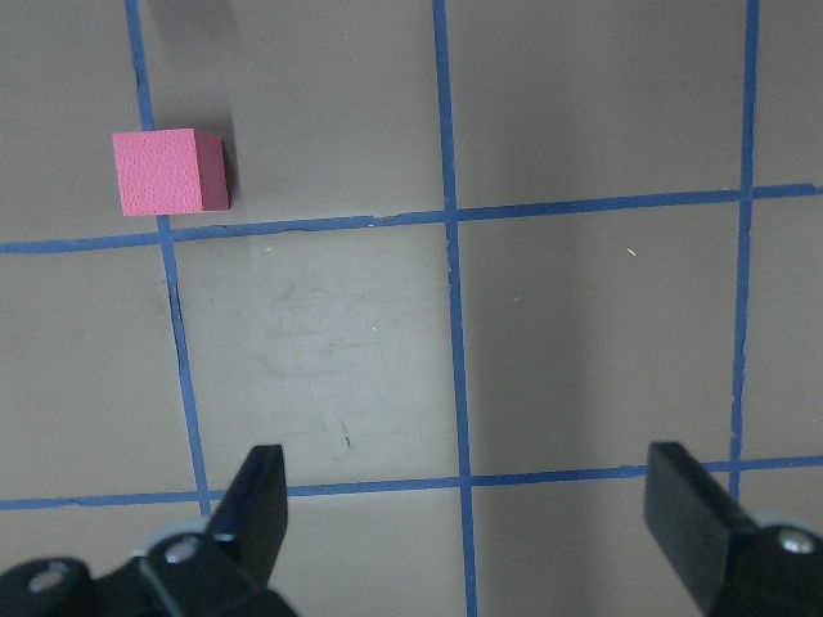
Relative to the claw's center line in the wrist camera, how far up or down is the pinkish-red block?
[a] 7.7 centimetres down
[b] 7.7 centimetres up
b
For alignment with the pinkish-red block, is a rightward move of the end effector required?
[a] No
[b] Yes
a
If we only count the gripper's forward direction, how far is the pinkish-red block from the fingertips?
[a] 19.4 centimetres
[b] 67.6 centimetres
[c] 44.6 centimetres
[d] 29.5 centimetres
d
